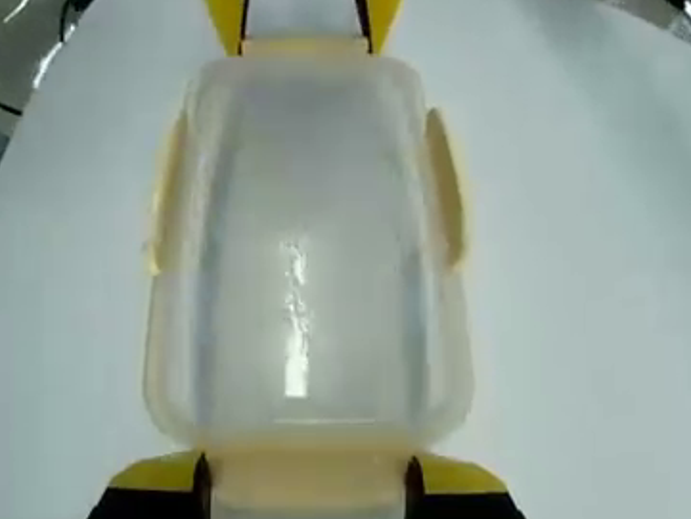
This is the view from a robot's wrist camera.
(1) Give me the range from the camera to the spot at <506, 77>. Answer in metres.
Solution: 0.288
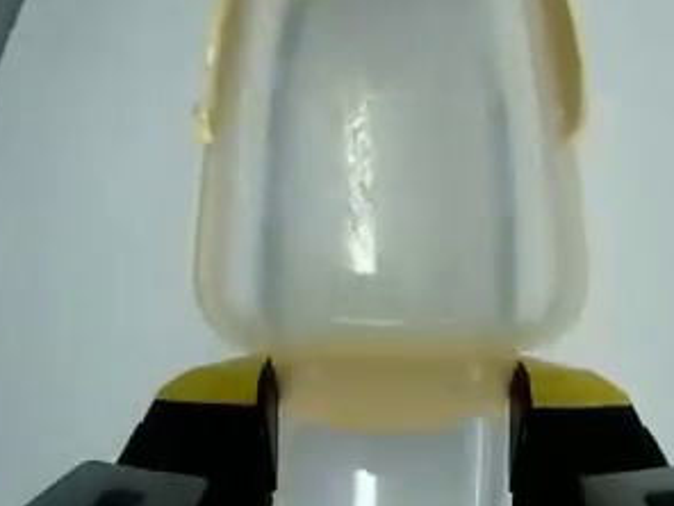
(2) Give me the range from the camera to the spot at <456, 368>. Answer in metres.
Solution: 0.119
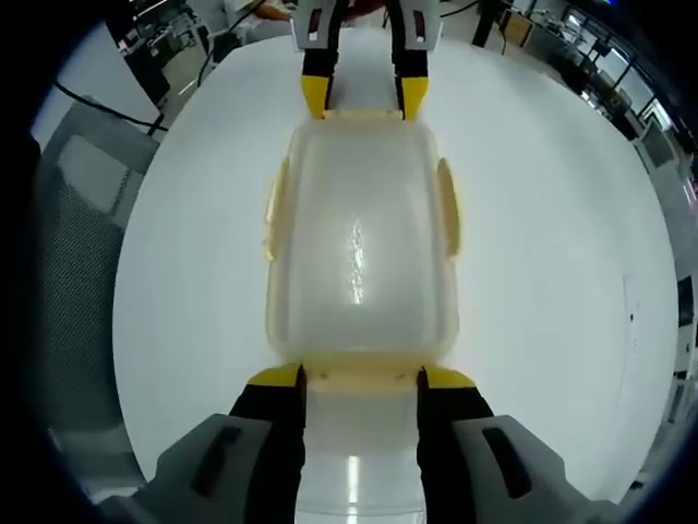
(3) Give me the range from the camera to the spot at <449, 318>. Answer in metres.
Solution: 0.126
